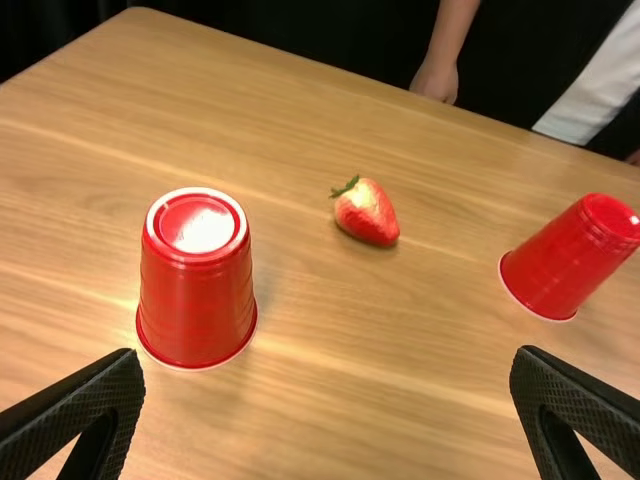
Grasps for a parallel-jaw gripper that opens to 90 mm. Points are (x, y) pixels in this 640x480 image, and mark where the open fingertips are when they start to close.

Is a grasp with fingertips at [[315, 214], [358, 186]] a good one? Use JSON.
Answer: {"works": true}

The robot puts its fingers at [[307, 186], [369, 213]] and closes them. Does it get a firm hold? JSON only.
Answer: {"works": false, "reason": "finger_hits_object"}

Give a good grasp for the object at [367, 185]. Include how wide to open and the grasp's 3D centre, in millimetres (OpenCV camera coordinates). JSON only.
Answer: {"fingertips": [[327, 212], [401, 224]], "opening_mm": 82, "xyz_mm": [44, -21, 412]}

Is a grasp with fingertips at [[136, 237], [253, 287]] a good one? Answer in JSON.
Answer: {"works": true}

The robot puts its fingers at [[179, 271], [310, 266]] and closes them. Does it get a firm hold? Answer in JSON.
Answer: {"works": false, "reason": "finger_hits_object"}

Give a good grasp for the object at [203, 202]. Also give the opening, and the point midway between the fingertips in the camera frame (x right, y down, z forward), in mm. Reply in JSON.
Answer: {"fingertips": [[122, 266], [265, 265]], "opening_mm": 89, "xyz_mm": [-82, 18, 253]}

